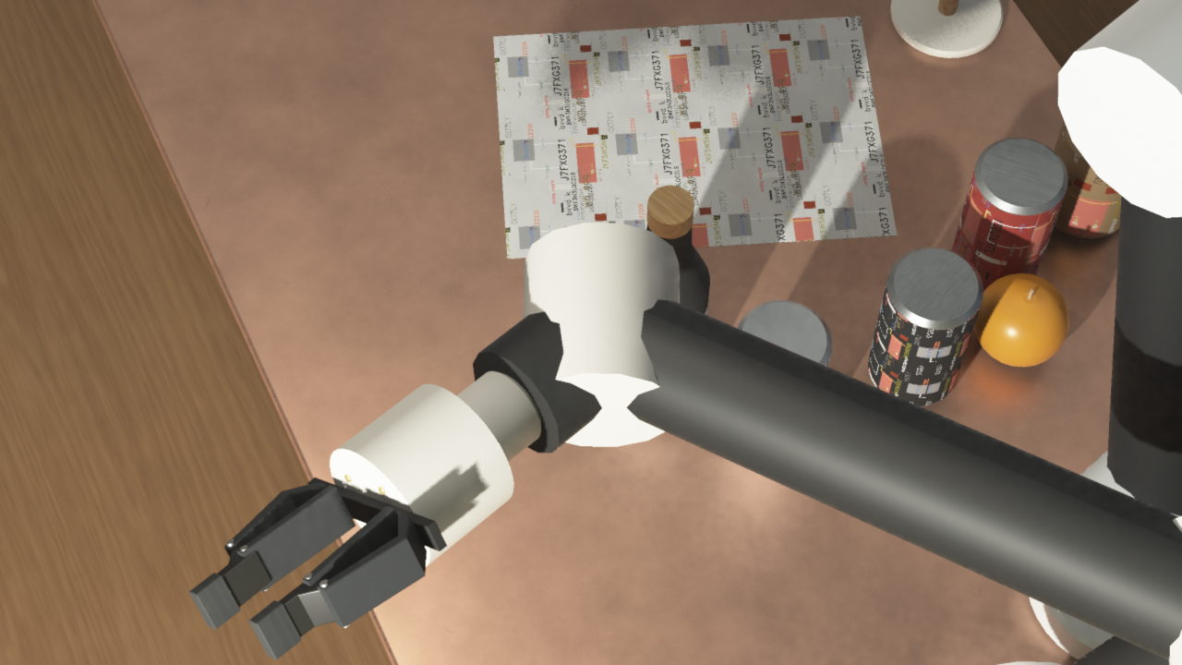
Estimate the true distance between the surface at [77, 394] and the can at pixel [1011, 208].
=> ~4.1 ft.
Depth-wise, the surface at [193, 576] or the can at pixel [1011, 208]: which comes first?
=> The can at pixel [1011, 208].
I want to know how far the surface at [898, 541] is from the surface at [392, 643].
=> ~1.2 ft.
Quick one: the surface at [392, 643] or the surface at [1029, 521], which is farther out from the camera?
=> The surface at [392, 643].
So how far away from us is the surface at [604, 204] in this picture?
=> ~5.4 ft.
